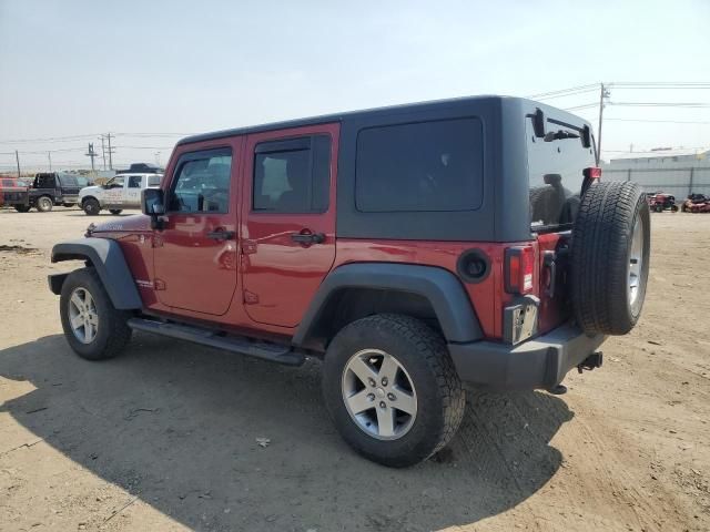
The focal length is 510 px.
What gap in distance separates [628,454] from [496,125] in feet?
7.04

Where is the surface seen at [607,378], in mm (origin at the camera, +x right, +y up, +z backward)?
(2107, -940, -4258)

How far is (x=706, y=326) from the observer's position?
555 centimetres

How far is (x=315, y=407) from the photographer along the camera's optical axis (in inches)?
150

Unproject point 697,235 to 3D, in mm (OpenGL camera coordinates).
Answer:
(10386, 926, -15477)

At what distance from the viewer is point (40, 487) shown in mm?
2844

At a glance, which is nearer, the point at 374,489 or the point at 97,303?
the point at 374,489

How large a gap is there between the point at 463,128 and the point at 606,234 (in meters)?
0.97

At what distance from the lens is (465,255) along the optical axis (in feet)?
8.77

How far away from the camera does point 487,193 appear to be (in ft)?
8.58

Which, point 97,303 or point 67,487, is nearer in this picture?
point 67,487

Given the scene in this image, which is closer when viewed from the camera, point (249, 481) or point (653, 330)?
point (249, 481)

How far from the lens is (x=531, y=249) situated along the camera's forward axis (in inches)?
104

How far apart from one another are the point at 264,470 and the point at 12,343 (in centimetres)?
393

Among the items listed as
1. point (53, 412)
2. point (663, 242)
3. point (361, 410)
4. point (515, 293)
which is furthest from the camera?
point (663, 242)

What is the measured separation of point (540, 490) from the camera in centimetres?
278

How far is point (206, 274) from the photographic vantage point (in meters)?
3.95

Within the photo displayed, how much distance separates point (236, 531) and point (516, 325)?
170 cm

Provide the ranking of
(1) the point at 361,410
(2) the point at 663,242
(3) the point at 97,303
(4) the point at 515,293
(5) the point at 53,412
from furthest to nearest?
1. (2) the point at 663,242
2. (3) the point at 97,303
3. (5) the point at 53,412
4. (1) the point at 361,410
5. (4) the point at 515,293

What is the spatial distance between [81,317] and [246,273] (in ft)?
7.52

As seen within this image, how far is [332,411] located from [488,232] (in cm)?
146

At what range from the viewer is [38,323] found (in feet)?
20.1

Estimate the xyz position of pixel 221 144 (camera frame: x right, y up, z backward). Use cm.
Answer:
(-103, 93, -392)
